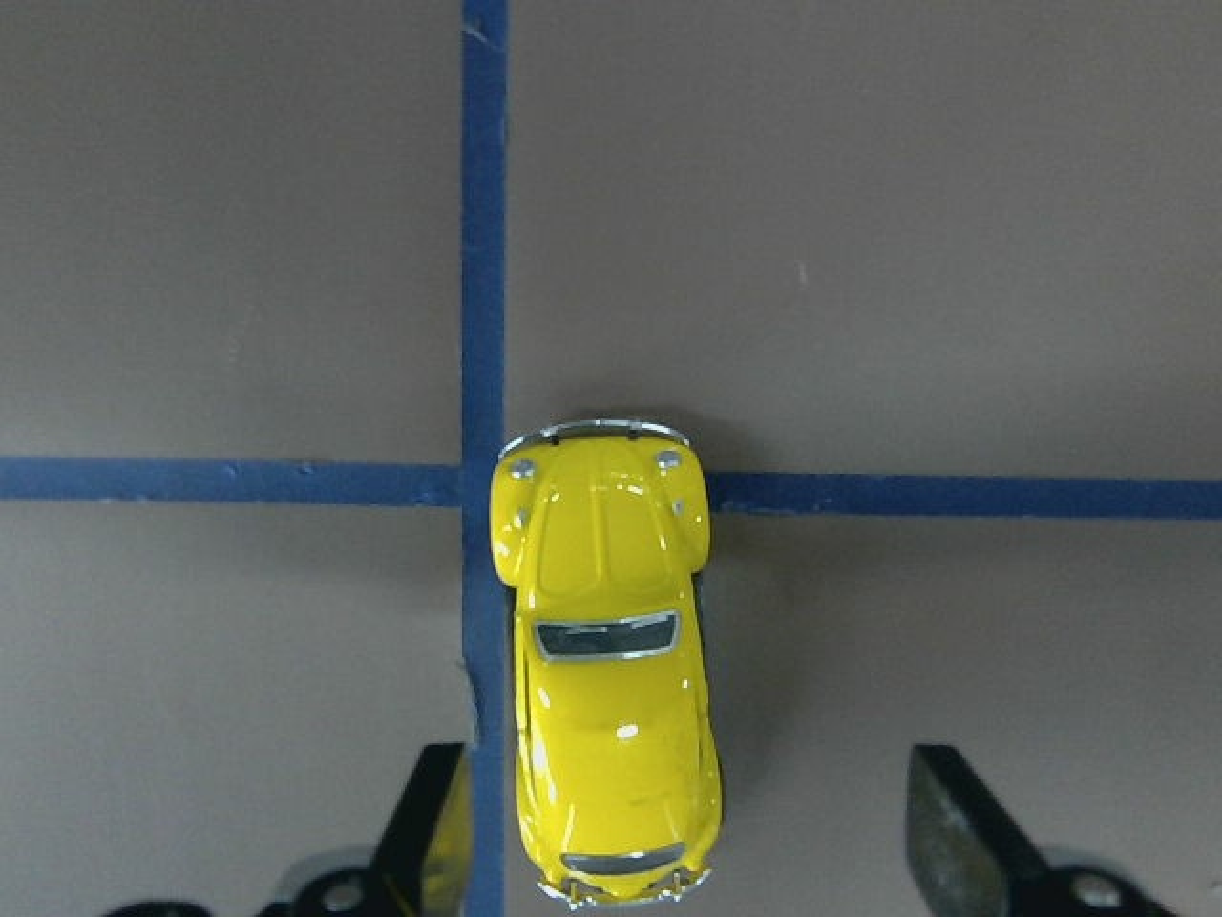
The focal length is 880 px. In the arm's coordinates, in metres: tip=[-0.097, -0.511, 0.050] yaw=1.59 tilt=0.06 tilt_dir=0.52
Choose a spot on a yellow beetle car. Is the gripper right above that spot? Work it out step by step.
Yellow beetle car: pixel (600, 501)
Spot straight below the gripper: (676, 738)
Gap right in the picture ≈ -0.014 m
Gap up in the picture ≈ 0.046 m
Picture right, in the arm's axes = (cos(yaw), sin(yaw)) = (cos(1.59), sin(1.59)) = (-0.019, 1.000)
Picture up, in the arm's axes = (-sin(yaw), cos(yaw)) = (-1.000, -0.019)
Move = gap right × picture right + gap up × picture up = -0.014 × (-0.019, 1.000) + 0.046 × (-1.000, -0.019) = (-0.046, -0.015) m
New position = tip + move = (-0.097, -0.511) + (-0.046, -0.015) = (-0.143, -0.526) m
Length of the move = √((-0.046)² + (-0.015)²) = 0.048 m
Lined up (within 0.02 m)? 0.048 ≥ 0.02, so no
